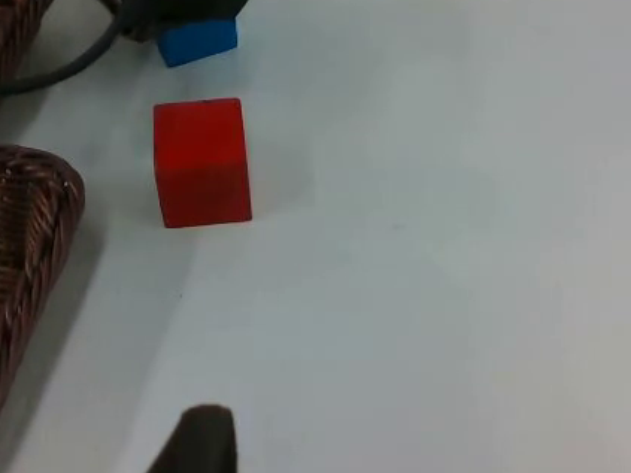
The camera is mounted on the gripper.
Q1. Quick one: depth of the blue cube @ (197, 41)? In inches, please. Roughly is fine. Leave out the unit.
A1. 22

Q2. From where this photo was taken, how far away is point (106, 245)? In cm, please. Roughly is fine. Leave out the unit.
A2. 49

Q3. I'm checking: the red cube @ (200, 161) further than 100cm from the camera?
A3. No.

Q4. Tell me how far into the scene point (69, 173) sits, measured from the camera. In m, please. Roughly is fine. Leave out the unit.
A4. 0.43

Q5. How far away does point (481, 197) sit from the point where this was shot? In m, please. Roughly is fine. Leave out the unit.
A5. 0.51

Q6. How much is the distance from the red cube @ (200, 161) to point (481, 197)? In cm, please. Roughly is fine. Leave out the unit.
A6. 16

